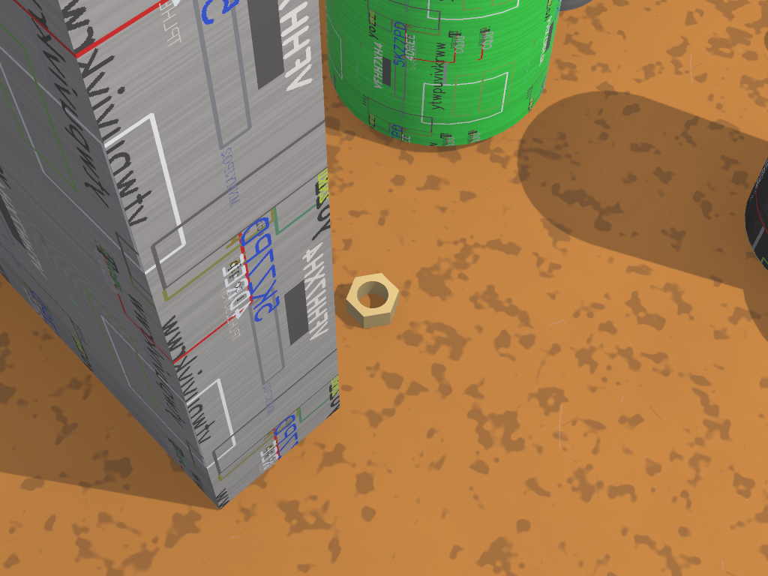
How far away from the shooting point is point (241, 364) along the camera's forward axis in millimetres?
304

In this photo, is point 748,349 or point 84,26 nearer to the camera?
point 84,26

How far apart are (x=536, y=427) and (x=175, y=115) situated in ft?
0.666

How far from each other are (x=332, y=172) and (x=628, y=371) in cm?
13.2

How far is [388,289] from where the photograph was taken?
1.297 ft

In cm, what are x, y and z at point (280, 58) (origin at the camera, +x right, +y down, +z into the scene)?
(-2.0, -4.5, 22.6)

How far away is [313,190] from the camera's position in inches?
10.67

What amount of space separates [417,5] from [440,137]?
0.067 meters

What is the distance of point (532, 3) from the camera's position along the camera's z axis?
0.382 meters

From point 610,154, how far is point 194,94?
0.836 ft

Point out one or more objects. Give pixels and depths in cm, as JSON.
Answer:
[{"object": "nut", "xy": [372, 287], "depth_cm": 40.1}]

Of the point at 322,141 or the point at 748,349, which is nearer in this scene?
the point at 322,141

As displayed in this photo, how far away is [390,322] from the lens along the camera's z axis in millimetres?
397

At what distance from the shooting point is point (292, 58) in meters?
0.230

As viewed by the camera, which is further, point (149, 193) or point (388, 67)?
point (388, 67)

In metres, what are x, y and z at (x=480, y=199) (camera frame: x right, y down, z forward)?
(0.036, -0.033, 0.426)

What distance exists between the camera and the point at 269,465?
0.368 metres

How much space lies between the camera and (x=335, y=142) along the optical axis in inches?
17.28
